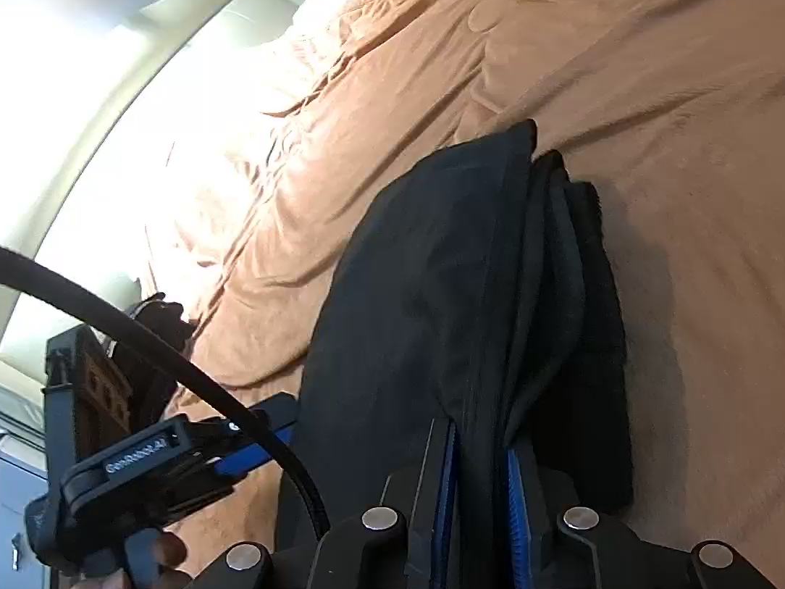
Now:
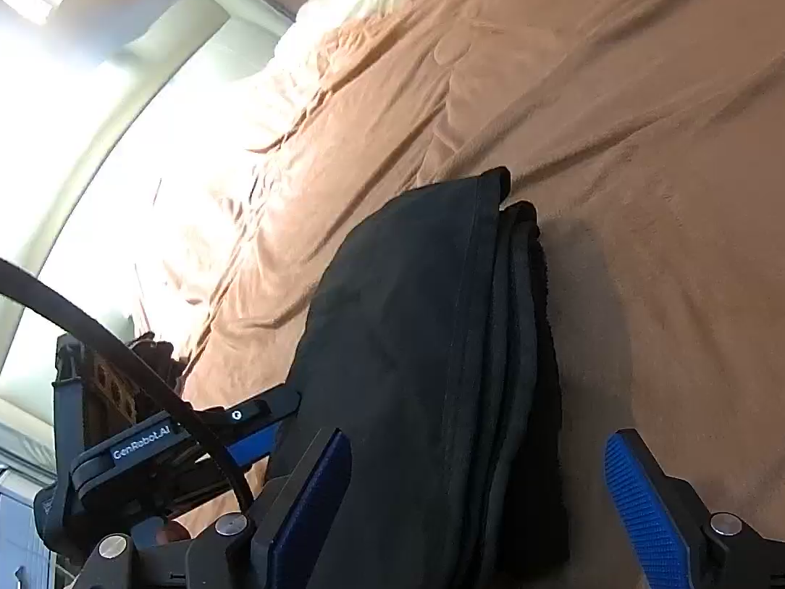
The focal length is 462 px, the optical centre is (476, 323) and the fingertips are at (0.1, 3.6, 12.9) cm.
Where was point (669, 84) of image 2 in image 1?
[720, 60]
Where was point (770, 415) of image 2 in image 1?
out of view
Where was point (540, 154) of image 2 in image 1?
[591, 117]
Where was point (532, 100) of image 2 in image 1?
[579, 66]
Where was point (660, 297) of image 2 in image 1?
[720, 255]
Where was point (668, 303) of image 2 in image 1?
[728, 261]
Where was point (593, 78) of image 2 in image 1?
[639, 50]
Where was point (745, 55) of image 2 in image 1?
out of view
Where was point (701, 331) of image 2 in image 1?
[762, 289]
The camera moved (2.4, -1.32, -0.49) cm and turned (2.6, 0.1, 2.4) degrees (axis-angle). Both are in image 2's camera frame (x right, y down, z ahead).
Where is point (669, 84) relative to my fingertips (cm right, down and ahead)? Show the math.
In image 1: (720, 60)
Lens distortion: too large to triangulate
Depth by eye ~ 21.7 cm
Right of the camera ~ 10.9 cm
Down from the camera ~ -13.4 cm
Offset = (right, down, depth) - fingertips = (10.9, -13.4, 21.7) - (0.1, 3.6, 12.9) = (10.8, -17.0, 8.8) cm
Would closing now pinch that exact spot? no
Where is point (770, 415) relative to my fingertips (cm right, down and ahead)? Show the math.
In image 1: out of view, so can't triangulate
Depth by eye ~ 13.5 cm
Right of the camera ~ 10.3 cm
Down from the camera ~ 3.2 cm
Offset = (right, down, depth) - fingertips = (10.3, 3.2, 13.5) - (0.1, 3.6, 12.9) = (10.2, -0.4, 0.6) cm
Would closing now pinch that exact spot? no
